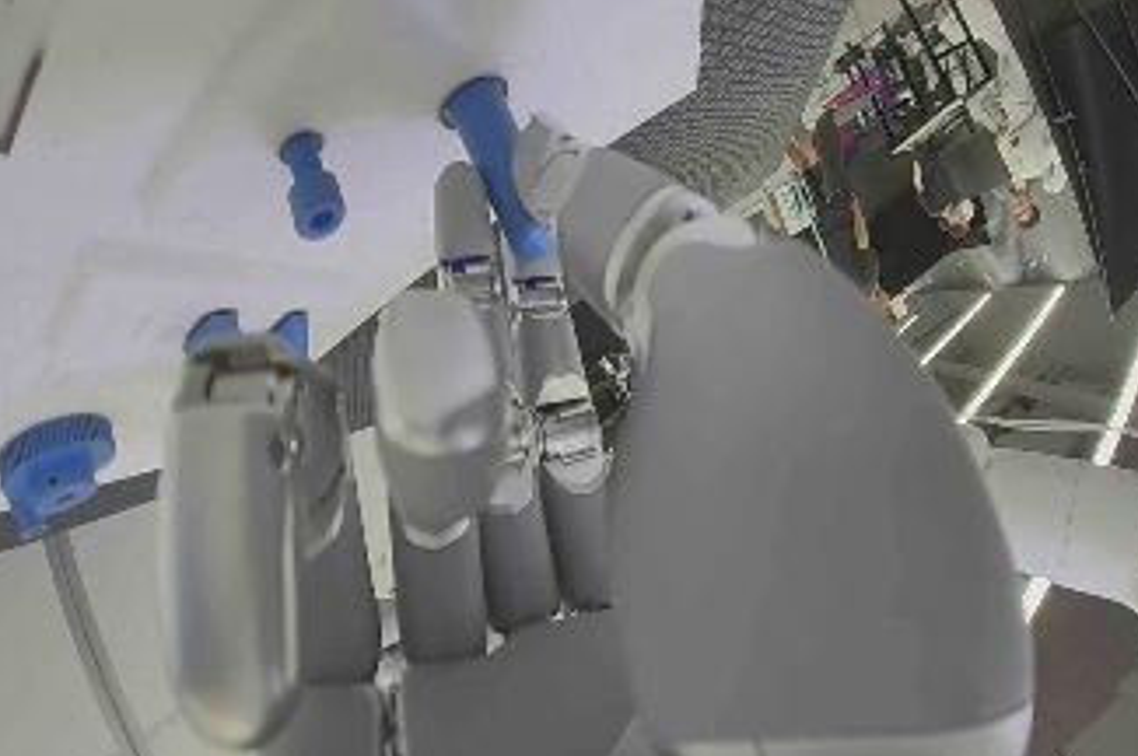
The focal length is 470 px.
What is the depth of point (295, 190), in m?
0.094
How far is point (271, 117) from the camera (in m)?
0.087
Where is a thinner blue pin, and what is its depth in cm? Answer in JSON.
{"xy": [316, 204], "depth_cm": 9.5}
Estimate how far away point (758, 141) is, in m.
0.396
